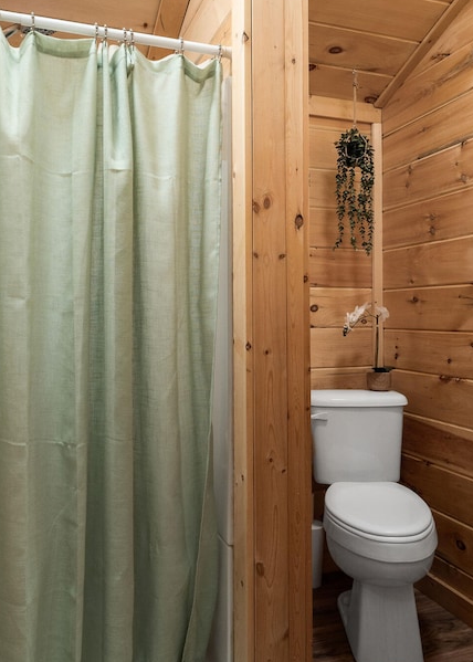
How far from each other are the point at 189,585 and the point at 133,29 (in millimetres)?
1945

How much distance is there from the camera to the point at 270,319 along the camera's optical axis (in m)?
1.38

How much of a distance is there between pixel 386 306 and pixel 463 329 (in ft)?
1.63

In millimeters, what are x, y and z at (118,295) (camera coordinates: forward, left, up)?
(1343, 297, 90)

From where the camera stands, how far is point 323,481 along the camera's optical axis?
86.0 inches

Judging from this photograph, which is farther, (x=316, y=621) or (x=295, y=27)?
(x=316, y=621)

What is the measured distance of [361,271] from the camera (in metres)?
2.54

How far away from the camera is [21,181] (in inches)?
49.9

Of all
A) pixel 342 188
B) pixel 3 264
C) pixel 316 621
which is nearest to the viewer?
pixel 3 264

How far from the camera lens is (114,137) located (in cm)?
138

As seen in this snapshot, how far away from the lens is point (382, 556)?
170cm

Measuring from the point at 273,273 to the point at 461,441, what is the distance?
4.00 ft

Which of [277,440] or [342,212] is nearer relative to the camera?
[277,440]

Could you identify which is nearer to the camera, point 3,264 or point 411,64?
point 3,264

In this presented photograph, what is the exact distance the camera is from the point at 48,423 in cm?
133

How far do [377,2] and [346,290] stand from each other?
1.16 meters

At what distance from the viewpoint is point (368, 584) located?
1821mm

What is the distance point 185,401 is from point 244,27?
38.9 inches

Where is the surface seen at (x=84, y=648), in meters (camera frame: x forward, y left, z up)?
(1.38, 0.39, -0.81)

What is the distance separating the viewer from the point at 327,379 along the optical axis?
8.04 feet

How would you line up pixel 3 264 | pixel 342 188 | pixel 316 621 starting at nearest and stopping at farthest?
1. pixel 3 264
2. pixel 316 621
3. pixel 342 188

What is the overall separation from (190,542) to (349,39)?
1.95m

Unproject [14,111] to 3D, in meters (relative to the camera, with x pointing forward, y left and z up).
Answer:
(1.27, 0.54, 0.53)
